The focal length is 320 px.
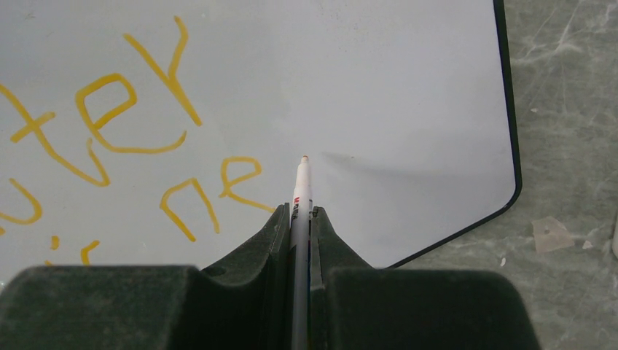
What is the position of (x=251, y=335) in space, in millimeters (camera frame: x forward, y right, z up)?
(60, -12, -31)

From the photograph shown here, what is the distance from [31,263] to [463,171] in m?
0.31

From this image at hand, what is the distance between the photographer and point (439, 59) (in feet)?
0.65

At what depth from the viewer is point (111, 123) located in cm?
17.7

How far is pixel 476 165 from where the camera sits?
244 millimetres

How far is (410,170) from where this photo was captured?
0.762ft

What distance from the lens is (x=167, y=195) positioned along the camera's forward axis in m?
0.21

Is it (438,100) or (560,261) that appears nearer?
(438,100)

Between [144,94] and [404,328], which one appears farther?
[144,94]

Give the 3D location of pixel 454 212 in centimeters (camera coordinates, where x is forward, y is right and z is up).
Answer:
(27.2, 12.1, -3.4)

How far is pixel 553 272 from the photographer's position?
0.29 m

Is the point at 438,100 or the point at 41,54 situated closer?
the point at 41,54

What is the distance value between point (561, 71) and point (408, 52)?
9.09 inches

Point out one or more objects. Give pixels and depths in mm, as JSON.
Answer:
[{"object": "white marker", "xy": [302, 194], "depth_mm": 156}]

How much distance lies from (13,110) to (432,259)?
32.6cm

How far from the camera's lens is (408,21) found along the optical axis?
7.34 inches

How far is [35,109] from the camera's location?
0.17 metres

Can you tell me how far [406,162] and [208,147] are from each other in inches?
5.35
